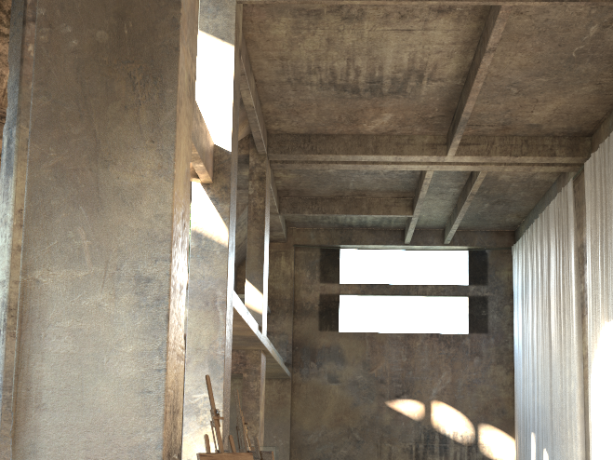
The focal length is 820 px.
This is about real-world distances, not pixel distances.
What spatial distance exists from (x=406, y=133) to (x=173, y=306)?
15.7 meters

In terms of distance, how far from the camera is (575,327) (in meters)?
20.8

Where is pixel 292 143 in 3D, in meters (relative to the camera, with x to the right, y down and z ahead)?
(-0.35, -2.14, 21.19)

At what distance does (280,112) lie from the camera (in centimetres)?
1994

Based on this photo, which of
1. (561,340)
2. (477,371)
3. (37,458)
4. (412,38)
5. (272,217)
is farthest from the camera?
(477,371)

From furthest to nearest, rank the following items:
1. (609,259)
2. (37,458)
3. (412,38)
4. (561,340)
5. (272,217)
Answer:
(272,217) → (561,340) → (609,259) → (412,38) → (37,458)

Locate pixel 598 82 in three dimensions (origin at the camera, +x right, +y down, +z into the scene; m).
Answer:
(6.24, -3.11, 17.94)

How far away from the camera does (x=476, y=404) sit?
28.5 meters

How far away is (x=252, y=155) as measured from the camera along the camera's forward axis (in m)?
21.1

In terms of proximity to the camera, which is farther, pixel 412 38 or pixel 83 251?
pixel 412 38

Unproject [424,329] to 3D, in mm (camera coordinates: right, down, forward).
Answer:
(8353, 6974, 57256)

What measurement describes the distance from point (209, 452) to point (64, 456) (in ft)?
3.31

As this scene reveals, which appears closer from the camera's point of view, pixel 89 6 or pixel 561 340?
pixel 89 6

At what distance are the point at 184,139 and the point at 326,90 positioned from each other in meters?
12.6

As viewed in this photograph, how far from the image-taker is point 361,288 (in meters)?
29.8

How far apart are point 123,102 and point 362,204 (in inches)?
800

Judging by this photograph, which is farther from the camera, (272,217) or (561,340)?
(272,217)

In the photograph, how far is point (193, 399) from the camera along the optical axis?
1243cm

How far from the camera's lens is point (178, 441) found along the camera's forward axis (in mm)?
6076

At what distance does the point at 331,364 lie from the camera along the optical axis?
29105mm

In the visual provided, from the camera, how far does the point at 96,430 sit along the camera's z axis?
18.5ft

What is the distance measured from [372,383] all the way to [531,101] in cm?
1320

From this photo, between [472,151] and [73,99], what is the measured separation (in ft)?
52.0
